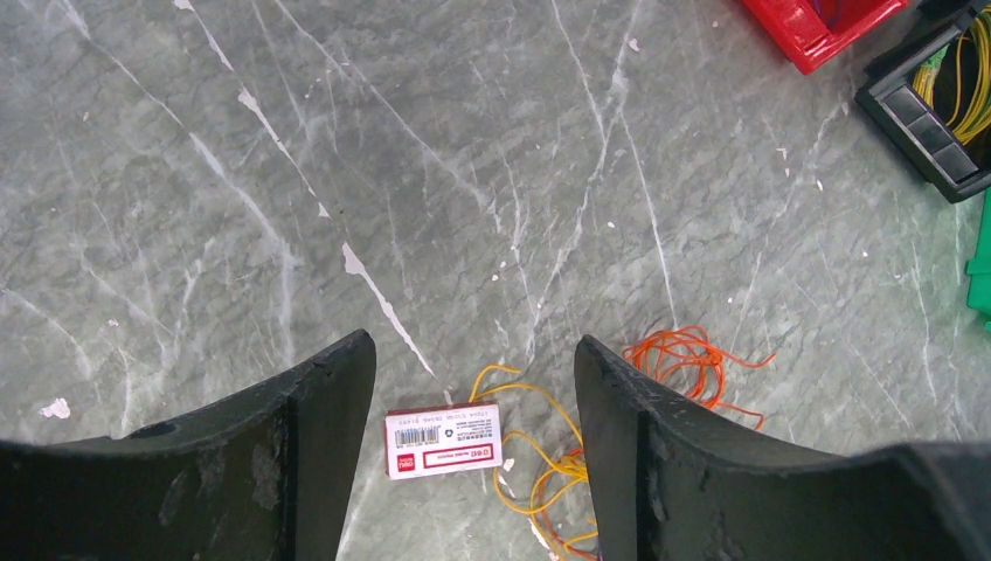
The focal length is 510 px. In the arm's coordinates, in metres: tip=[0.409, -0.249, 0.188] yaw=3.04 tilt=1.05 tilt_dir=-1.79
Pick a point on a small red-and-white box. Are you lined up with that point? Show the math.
Small red-and-white box: at (442, 438)
Where the gripper would land if lowered vertically: (425, 350)
Gap right in the image ≈ 0.010 m
Gap up in the image ≈ -0.053 m
Image right, in the arm's axes = (cos(yaw), sin(yaw)) = (cos(3.04), sin(3.04)) = (-0.995, 0.101)
Image up, in the arm's axes = (-sin(yaw), cos(yaw)) = (-0.101, -0.995)
Move = gap right * image right + gap up * image up = 0.010 * (-0.995, 0.101) + (-0.053) * (-0.101, -0.995) = (-0.005, 0.054) m
Target = tip + move = (0.409, -0.249) + (-0.005, 0.054) = (0.404, -0.195) m
Length of the move = sqrt((-0.005)^2 + 0.054^2) = 0.054 m
Lined up (within 0.02 m)? 0.054 >= 0.02, so no
